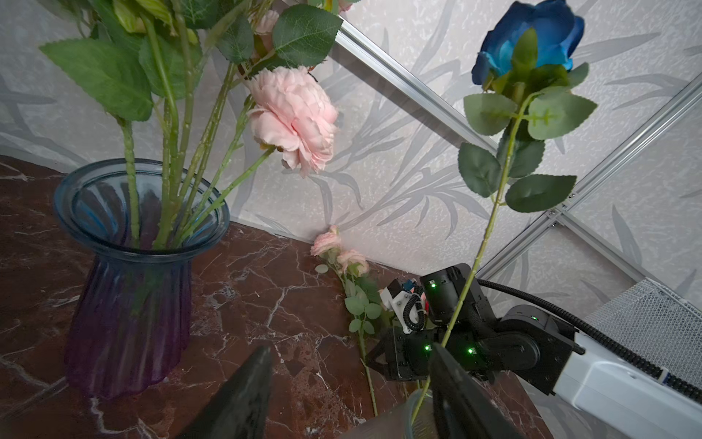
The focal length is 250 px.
Going left to right through the image, is the pink flower @ x=293, y=113 the first of the pink flower @ x=293, y=113 and the blue rose @ x=559, y=28 you would count?
yes
Rejecting the object shown higher in the frame, which of the blue rose @ x=559, y=28 or the pink flower @ x=293, y=113 would be chosen?
the pink flower
Is the blue rose @ x=559, y=28 closer to the image's left edge than to its right edge?
no
